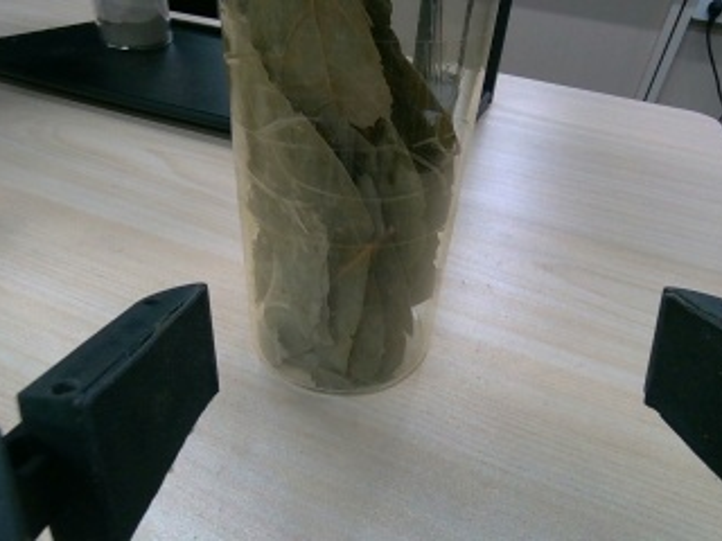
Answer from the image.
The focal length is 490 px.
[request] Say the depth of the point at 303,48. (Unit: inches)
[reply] 4.1 inches
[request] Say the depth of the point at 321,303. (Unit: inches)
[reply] 5.5 inches
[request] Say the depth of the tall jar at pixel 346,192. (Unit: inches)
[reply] 4.8 inches
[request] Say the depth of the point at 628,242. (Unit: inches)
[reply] 9.8 inches
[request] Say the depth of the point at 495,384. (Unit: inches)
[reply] 6.6 inches
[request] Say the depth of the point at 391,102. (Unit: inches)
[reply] 4.3 inches
